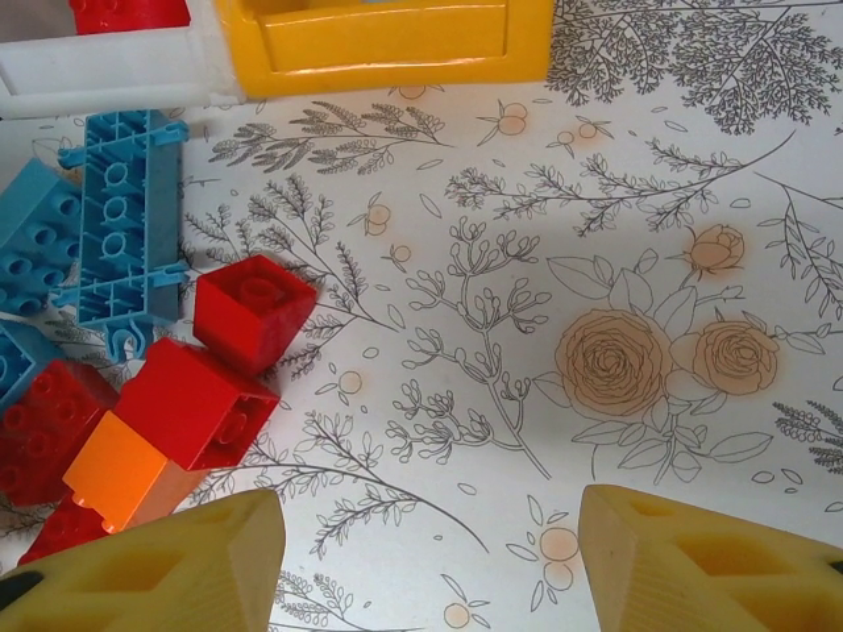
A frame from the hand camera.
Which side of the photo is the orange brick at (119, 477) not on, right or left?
Right
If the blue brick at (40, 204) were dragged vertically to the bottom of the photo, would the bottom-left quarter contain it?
Yes
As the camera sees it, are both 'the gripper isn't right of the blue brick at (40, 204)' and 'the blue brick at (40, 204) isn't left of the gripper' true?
No
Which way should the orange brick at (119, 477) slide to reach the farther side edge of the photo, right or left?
Right
